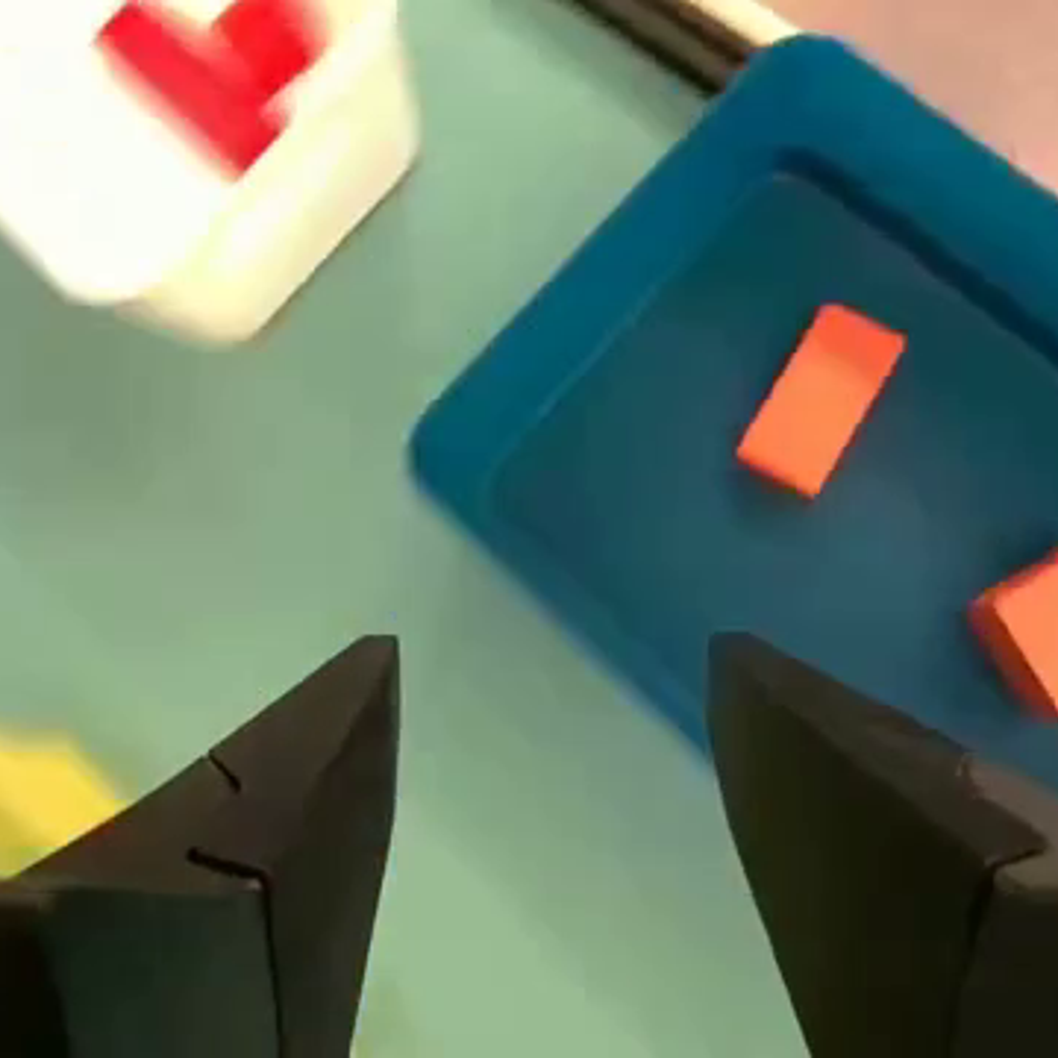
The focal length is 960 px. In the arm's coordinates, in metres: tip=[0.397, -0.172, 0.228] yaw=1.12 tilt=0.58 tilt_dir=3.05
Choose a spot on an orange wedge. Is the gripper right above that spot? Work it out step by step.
Orange wedge: pixel (1050, 624)
Spot straight below the gripper: (671, 693)
Error right in the picture ≈ 0.117 m
Error up in the picture ≈ 0.021 m
Picture right, in the arm's axes = (cos(yaw), sin(yaw)) = (cos(1.12), sin(1.12)) = (0.436, 0.900)
Picture up, in the arm's axes = (-sin(yaw), cos(yaw)) = (-0.900, 0.436)
Move = error right × picture right + error up × picture up = 0.117 × (0.436, 0.900) + 0.021 × (-0.900, 0.436) = (0.032, 0.114) m
Goal = tip + move = (0.397, -0.172) + (0.032, 0.114) = (0.429, -0.058) m
Length of the move = √(0.032² + 0.114²) = 0.118 m
Lined up (within 0.02 m)? 0.118 ≥ 0.02, so no
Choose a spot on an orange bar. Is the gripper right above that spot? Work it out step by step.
Orange bar: pixel (818, 398)
Spot straight below the gripper: (671, 693)
Error right in the picture ≈ 0.053 m
Error up in the picture ≈ 0.099 m
Picture right, in the arm's axes = (cos(yaw), sin(yaw)) = (cos(1.12), sin(1.12)) = (0.436, 0.900)
Picture up, in the arm's axes = (-sin(yaw), cos(yaw)) = (-0.900, 0.436)
Move = error right × picture right + error up × picture up = 0.053 × (0.436, 0.900) + 0.099 × (-0.900, 0.436) = (-0.066, 0.091) m
Goal = tip + move = (0.397, -0.172) + (-0.066, 0.091) = (0.331, -0.081) m
Length of the move = √((-0.066)² + 0.091²) = 0.112 m
Lined up (within 0.02 m)? 0.112 ≥ 0.02, so no
